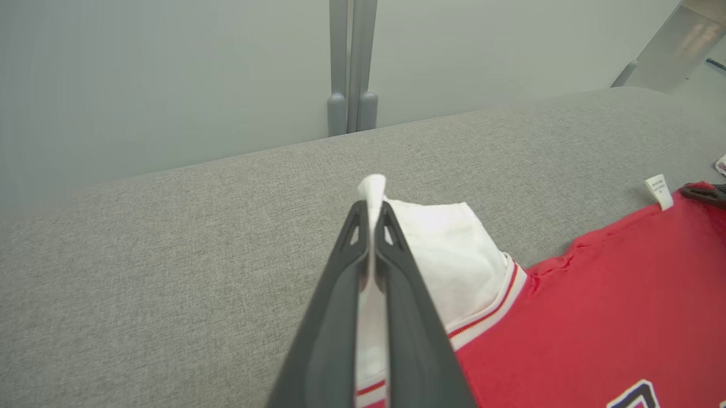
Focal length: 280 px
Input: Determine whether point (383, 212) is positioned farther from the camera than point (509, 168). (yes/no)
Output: No
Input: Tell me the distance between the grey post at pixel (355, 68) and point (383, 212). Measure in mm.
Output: 501 millimeters
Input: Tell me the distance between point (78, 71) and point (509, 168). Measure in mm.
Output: 591 millimeters
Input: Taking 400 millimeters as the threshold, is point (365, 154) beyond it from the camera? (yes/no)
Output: No
